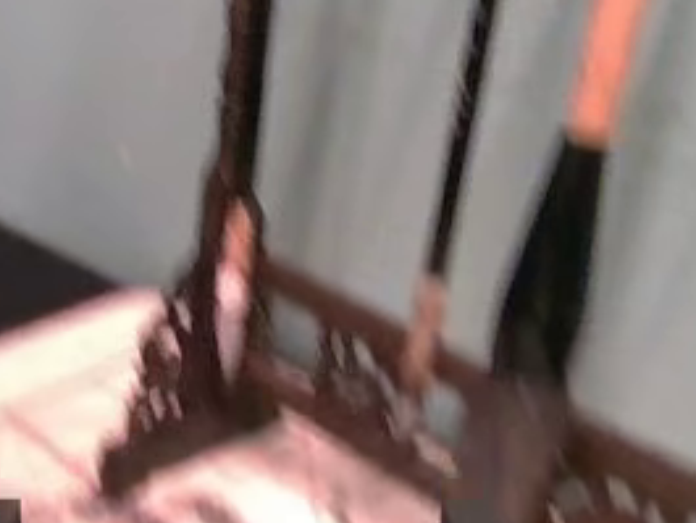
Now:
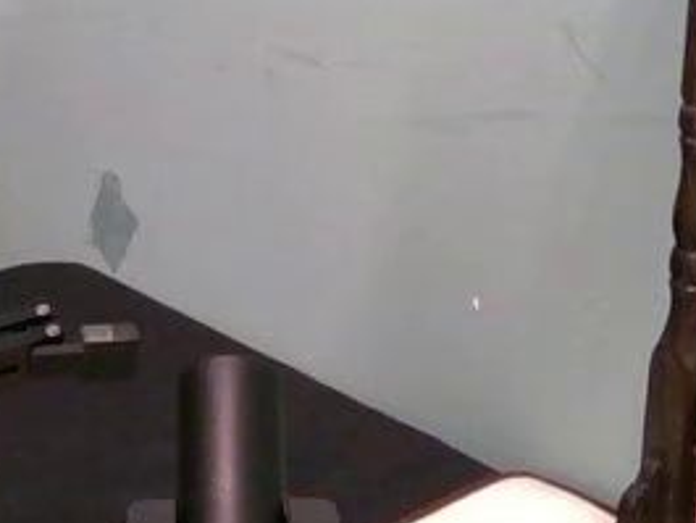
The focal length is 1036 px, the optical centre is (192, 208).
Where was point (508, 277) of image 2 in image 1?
[147, 133]
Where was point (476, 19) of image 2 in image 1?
out of view
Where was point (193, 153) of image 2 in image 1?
out of view
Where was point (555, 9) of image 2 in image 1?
out of view
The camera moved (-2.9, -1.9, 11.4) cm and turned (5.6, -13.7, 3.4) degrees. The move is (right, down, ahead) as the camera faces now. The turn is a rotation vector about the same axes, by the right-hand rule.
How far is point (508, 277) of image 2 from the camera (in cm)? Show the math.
Same point in image 1: (147, 133)
Lens distortion: small
With the camera's turn undone = (147, 133) rotated by (-5.6, 13.7, -3.4) degrees = (396, 230)
Parallax in x = 396 - 508 = -112 px
Pixels from centre = 396 - 192 = 204 px
Depth = (focal length · move right - pixels from centre · move ahead) / parallax = (1036 · (-2.9) - 204 · 11.4) / (-112) = (-3004.4 - 2325.6) / (-112) = -5330 / (-112) = 47.6 cm
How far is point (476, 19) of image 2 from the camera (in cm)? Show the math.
Same point in image 1: out of view, so can't triangulate
Depth ≈ 45.6 cm
